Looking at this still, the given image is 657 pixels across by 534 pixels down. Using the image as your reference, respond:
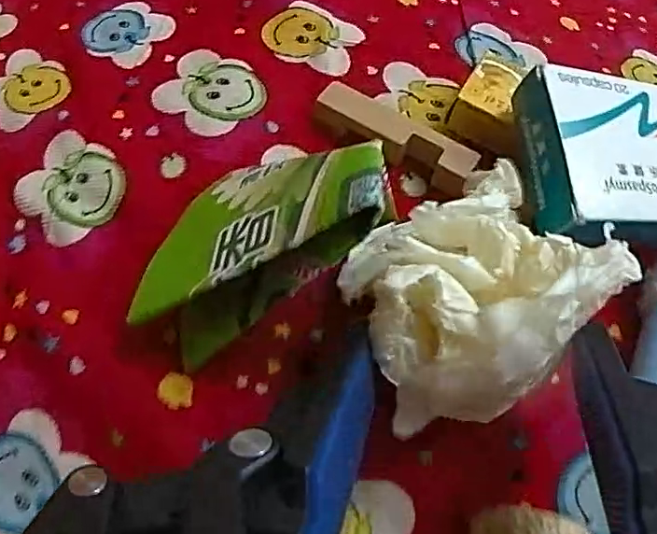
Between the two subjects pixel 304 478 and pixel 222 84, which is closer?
pixel 304 478

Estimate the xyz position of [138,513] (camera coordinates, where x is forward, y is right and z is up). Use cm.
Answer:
(7.8, -3.1, -3.7)

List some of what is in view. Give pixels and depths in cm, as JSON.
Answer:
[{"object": "red smiley-print tablecloth", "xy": [23, 94], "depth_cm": 18.0}, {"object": "white-and-teal medicine box", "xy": [639, 148], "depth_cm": 13.8}, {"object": "green packet", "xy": [270, 232], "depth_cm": 11.7}, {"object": "crumpled pale tissue", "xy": [482, 306], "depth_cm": 11.1}]

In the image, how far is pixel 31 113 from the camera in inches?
6.86

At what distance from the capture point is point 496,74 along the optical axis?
0.558 ft

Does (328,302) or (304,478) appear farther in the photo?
(328,302)

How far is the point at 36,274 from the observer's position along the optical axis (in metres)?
0.147

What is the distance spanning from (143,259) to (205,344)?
0.034 m

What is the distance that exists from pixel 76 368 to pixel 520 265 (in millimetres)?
109

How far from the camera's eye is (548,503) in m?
0.121

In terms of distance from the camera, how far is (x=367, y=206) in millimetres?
105

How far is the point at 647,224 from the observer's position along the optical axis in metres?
0.131

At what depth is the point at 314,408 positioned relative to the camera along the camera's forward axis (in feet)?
0.311

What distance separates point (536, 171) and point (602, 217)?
0.024m

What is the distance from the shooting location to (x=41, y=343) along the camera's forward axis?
137 mm

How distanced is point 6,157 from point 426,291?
143 mm

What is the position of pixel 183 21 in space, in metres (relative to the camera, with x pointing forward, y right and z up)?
(0.200, -0.060, 0.089)
